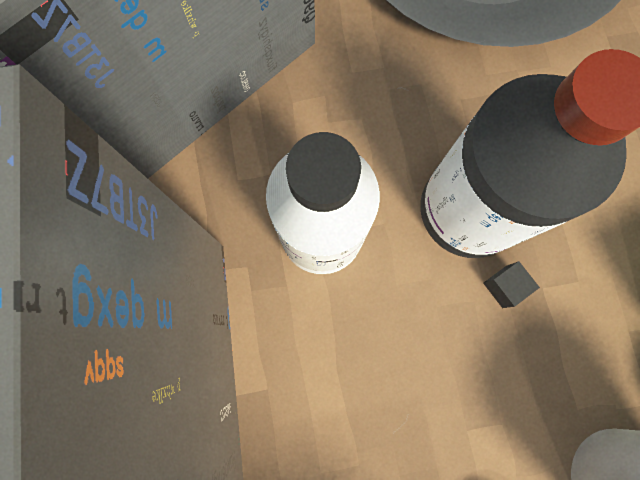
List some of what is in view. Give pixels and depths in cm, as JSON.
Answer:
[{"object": "cube", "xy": [511, 285], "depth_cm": 28.7}]

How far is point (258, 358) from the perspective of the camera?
298 mm

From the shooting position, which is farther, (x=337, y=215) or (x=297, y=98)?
(x=297, y=98)

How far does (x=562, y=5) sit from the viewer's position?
33.2 cm

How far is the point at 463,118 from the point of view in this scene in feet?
1.08

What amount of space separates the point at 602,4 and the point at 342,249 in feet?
0.86

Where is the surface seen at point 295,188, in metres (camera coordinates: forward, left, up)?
(0.186, 0.010, 0.020)

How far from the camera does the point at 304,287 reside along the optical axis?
30.6cm

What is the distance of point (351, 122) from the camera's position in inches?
12.91

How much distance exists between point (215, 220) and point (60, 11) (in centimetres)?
15.8

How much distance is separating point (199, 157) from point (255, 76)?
0.217 feet

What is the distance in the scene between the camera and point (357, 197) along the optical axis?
206mm

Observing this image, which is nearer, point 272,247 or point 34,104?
point 34,104

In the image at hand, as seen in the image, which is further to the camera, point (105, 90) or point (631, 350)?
point (631, 350)

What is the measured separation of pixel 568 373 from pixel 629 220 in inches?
4.34

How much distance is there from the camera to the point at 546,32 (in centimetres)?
31.8

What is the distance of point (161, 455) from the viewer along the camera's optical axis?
0.505 feet

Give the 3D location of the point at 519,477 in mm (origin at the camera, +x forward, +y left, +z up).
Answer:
(285, -120, -143)
